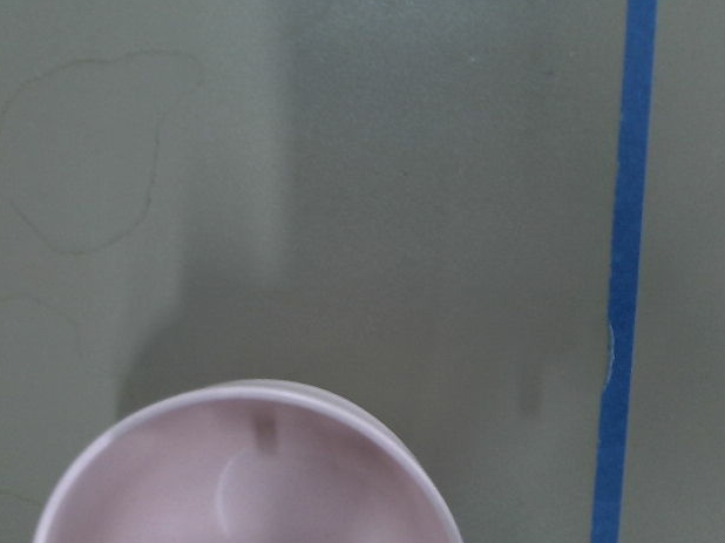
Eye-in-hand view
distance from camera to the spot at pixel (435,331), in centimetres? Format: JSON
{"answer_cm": 19.8}
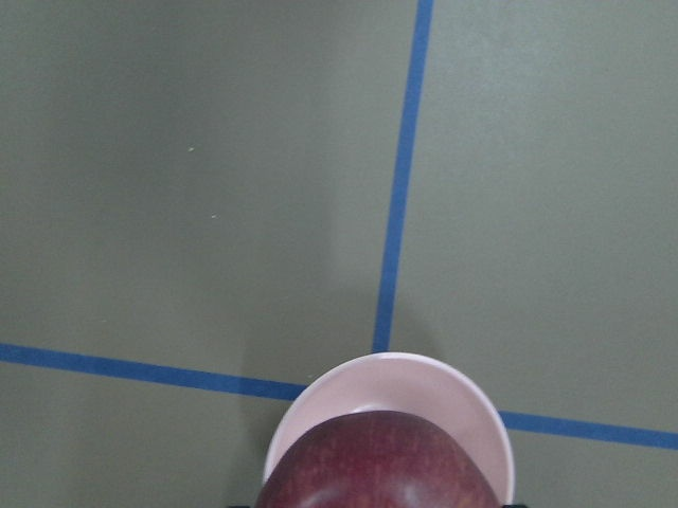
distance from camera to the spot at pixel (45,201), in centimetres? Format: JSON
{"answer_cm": 29.3}
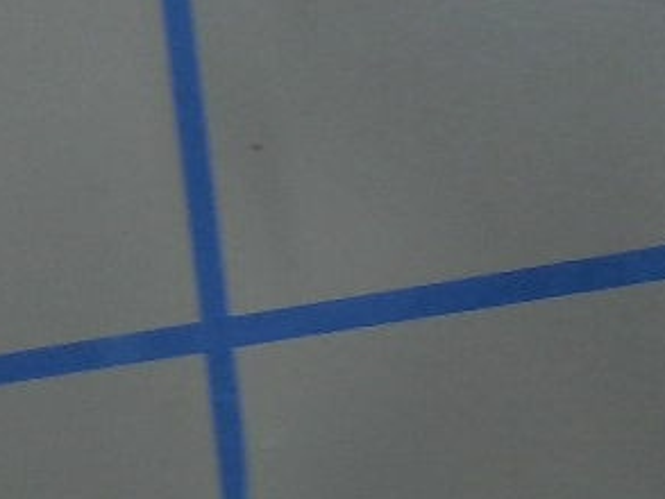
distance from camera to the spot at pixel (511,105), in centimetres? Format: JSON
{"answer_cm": 32.1}
